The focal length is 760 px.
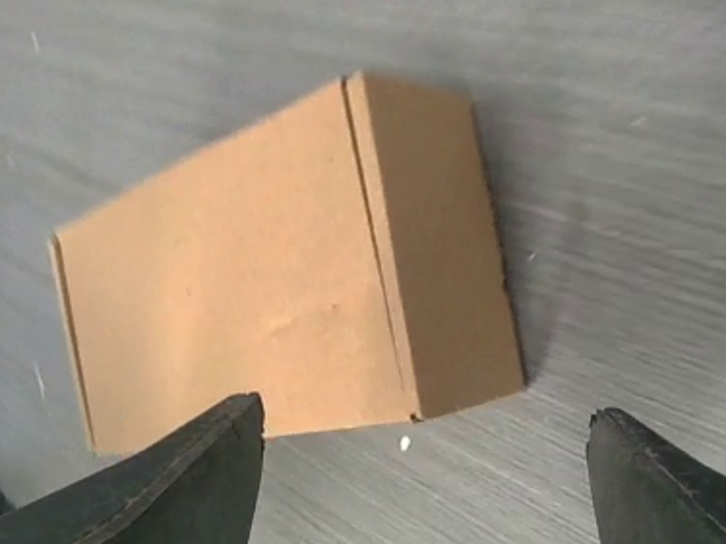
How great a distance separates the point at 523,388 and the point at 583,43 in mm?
101

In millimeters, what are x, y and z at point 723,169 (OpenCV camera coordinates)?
(90, -26, 183)

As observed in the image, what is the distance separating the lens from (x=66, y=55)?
403 millimetres

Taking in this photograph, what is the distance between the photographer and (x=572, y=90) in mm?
211

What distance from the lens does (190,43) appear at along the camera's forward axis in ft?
1.086

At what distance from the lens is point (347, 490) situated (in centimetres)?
28.4

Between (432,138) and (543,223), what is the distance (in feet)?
0.133

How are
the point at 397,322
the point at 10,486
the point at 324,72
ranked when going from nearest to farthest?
1. the point at 397,322
2. the point at 324,72
3. the point at 10,486

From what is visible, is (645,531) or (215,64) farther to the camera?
(215,64)

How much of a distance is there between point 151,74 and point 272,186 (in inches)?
6.22

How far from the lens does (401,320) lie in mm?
192

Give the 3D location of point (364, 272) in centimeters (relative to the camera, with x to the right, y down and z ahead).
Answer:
(0.1, 0.0, 20.0)

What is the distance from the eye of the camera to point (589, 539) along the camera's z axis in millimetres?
215

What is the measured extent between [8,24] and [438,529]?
36.4 centimetres

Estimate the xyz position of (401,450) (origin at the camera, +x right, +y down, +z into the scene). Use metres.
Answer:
(0.014, 0.063, 0.264)

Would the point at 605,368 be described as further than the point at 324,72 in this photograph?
No

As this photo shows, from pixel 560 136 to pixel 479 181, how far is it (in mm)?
27

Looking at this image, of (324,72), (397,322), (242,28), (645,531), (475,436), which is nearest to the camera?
(645,531)

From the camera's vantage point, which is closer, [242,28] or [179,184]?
[179,184]

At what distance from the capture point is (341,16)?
0.887 feet

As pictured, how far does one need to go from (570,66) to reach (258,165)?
9.3 centimetres

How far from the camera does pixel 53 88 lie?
415mm

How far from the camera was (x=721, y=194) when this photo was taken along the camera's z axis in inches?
7.24
